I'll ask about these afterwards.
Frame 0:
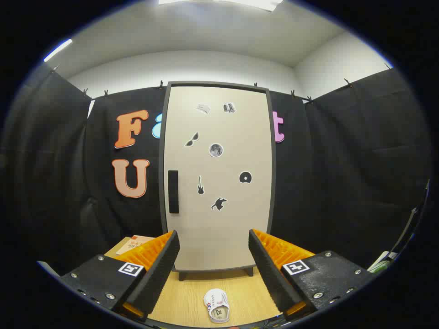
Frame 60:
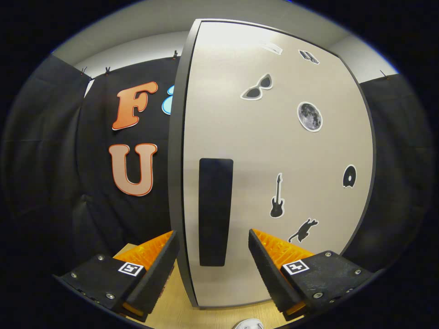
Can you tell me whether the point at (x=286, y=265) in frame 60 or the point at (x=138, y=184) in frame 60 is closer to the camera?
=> the point at (x=286, y=265) in frame 60
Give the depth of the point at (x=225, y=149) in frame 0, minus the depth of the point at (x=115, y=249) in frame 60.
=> -21.6 cm
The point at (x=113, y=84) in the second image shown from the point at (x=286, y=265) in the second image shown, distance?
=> 117.1 cm
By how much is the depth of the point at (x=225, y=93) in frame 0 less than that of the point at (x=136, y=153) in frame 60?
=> 22.8 cm
